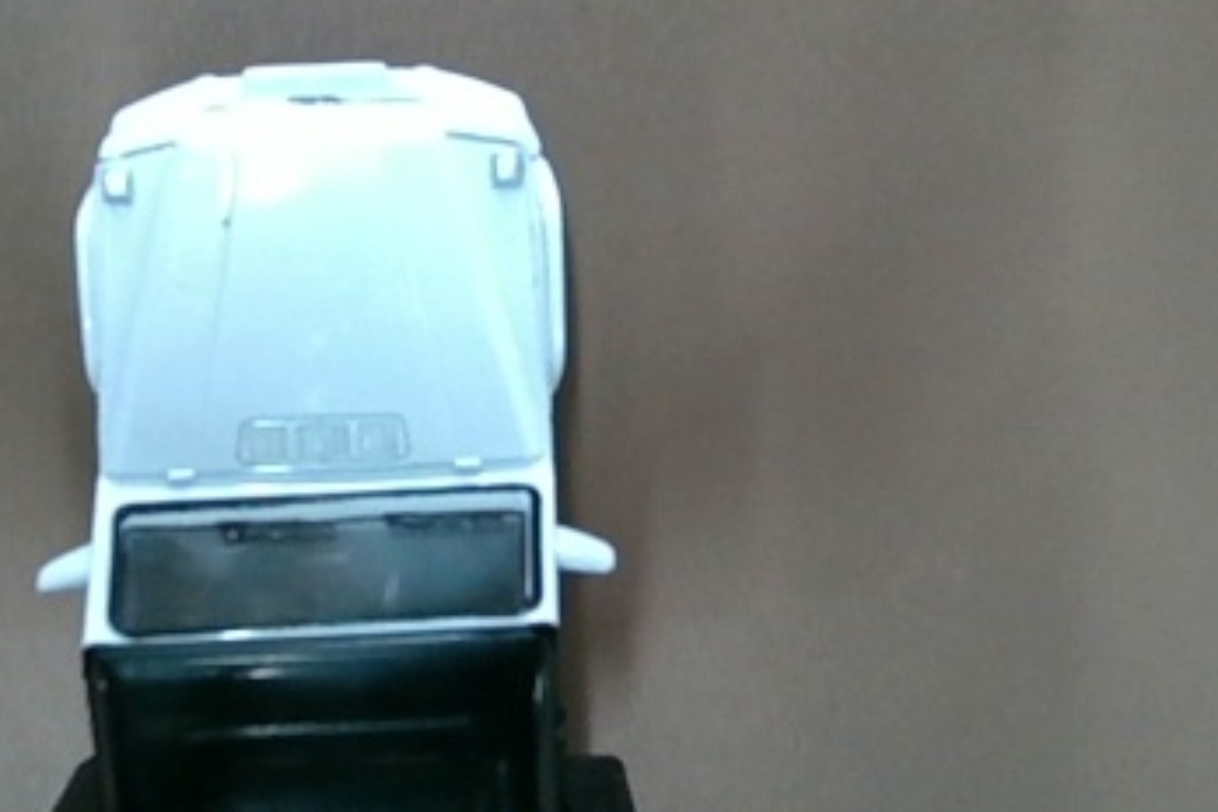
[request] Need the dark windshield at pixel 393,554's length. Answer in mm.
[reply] Roughly 39 mm at its longest.
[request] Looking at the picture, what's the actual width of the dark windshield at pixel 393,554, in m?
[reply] I'd estimate 0.011 m.
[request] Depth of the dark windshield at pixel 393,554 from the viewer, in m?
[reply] Somewhere near 0.128 m.
